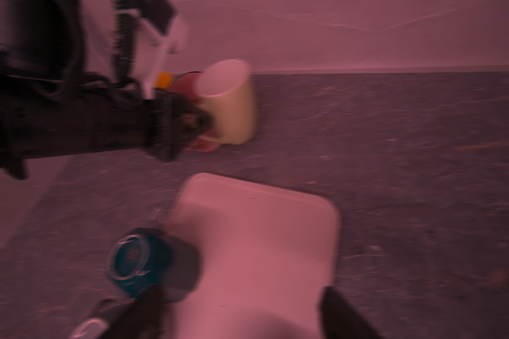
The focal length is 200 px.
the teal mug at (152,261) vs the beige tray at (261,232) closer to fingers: the teal mug
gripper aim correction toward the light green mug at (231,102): left 9 mm, up 51 mm
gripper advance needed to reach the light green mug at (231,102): 232 mm
